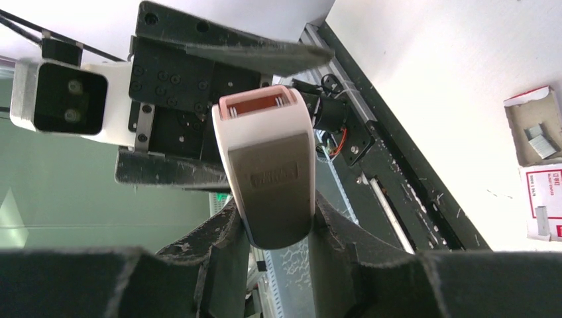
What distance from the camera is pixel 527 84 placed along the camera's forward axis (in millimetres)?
286

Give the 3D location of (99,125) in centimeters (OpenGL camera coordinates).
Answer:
(-12.5, 2.3, -19.1)

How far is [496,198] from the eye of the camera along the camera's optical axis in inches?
11.84

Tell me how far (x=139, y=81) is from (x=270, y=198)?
0.461 ft

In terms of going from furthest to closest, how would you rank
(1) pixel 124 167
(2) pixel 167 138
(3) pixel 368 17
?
(3) pixel 368 17 > (2) pixel 167 138 > (1) pixel 124 167

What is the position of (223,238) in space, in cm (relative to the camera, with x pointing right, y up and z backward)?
(-1.7, -2.3, -8.2)

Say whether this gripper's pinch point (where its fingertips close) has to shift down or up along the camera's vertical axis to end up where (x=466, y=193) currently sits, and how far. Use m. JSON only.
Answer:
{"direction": "down", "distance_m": 0.023}

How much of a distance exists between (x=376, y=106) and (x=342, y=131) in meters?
0.077

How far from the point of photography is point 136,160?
0.179m

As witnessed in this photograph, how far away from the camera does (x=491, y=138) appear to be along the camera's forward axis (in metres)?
0.311

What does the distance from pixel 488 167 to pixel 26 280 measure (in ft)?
1.240

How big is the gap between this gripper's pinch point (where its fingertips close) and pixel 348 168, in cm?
38.5

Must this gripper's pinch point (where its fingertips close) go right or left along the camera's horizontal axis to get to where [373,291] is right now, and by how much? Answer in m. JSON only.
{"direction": "right", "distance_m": 0.017}

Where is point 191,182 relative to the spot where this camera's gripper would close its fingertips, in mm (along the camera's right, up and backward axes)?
(-55, 3, -25)

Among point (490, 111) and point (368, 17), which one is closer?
point (490, 111)

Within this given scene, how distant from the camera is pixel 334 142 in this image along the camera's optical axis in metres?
0.561

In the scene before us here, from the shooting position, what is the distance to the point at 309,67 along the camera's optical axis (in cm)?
15.9

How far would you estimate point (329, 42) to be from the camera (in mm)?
634

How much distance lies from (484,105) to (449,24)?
0.127 metres

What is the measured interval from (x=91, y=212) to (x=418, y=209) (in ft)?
5.715

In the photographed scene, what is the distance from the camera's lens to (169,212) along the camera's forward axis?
1.748m

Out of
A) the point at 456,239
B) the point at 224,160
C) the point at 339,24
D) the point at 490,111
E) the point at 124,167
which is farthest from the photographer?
the point at 339,24

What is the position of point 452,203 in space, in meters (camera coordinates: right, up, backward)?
(0.206, -0.054, -0.344)

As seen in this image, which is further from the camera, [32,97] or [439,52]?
[439,52]

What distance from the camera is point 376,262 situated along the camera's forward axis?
6.2 centimetres

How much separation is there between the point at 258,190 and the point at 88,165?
182.8 cm

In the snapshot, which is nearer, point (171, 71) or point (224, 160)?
point (224, 160)
